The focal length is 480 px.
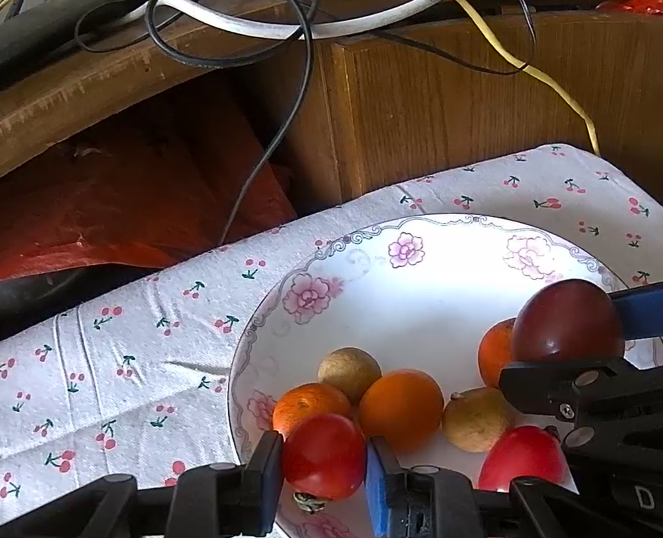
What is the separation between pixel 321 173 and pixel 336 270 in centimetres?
14.1

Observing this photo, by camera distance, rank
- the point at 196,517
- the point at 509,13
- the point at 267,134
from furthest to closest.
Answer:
the point at 267,134
the point at 509,13
the point at 196,517

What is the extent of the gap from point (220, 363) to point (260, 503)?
13.6cm

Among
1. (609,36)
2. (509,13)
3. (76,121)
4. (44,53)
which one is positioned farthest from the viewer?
(609,36)

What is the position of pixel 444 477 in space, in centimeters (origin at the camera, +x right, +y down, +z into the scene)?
(2.6, 4.6, 9.8)

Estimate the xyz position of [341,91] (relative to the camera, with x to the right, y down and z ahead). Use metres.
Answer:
(0.006, -0.105, 0.269)

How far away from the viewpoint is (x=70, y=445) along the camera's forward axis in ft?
0.664

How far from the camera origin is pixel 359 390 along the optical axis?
0.184m

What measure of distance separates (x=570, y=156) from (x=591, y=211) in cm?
6.0

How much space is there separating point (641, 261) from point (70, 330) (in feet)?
1.109

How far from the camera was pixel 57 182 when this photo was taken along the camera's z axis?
28.9 cm

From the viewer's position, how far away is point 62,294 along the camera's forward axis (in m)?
0.304

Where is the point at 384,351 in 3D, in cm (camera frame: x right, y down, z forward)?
(2.5, 3.8, 21.8)

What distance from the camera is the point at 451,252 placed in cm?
24.0

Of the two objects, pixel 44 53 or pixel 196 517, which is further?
pixel 44 53

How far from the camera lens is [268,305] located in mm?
215

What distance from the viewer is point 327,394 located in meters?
0.173

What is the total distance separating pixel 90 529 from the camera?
0.209ft

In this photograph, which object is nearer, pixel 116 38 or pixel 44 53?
pixel 116 38

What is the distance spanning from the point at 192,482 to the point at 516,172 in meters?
0.283

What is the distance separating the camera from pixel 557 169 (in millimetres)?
302

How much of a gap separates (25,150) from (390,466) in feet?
0.652

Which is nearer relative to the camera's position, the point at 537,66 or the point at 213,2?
the point at 213,2
